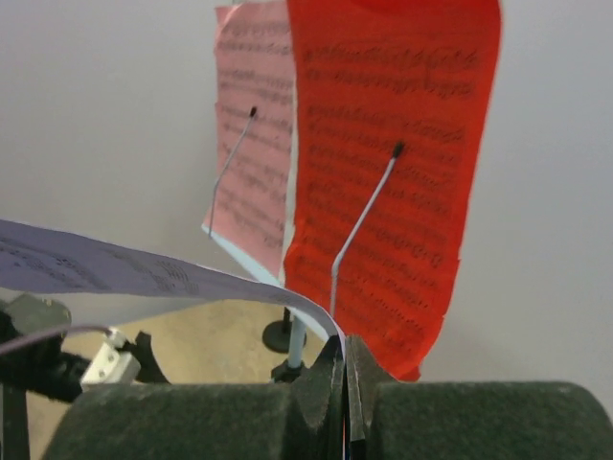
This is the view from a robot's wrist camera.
[request] Does the point at <584, 330> appear deeper in the image than the point at <285, 146>? True or false?
[reply] true
[request] Does the point at <457, 254> appear deeper in the image than the point at <609, 124>? True or false?
[reply] false
[request] Does the point at <37, 126> appear deeper in the image than the point at <595, 196>? True or false?
[reply] true
[request] In three-dimensional space, how far apart are the point at <457, 254> and the point at <595, 196>, in centimetres?
[reply] 41.6 centimetres or so.
[request] Can you tell how far the point at <116, 157> is from the camera, in centimetres?
[reply] Around 89.8 centimetres.
[request] How much distance lies between the point at <609, 124> and the point at <285, 146>, point to point, in centimetres?
[reply] Just about 45.4 centimetres.
[request] Distance of the point at <37, 126> relative to the point at <584, 330>, in centimetres?
[reply] It comes to 99.6 centimetres.
